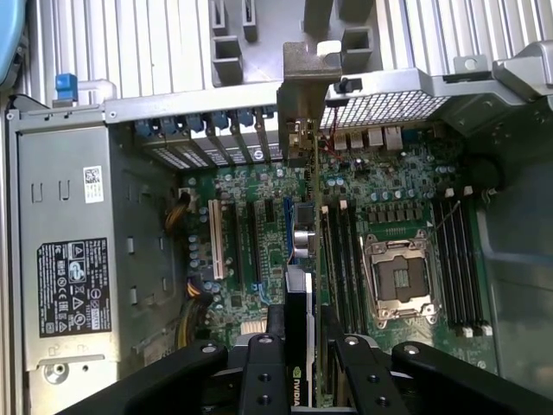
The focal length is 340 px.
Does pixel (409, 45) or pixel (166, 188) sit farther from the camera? Pixel (409, 45).
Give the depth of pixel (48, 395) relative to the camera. 22.9 centimetres.
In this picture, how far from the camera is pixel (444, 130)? 36.1 centimetres.
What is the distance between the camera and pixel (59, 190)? 23.9 centimetres.
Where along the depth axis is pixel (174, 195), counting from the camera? 37.1 centimetres.
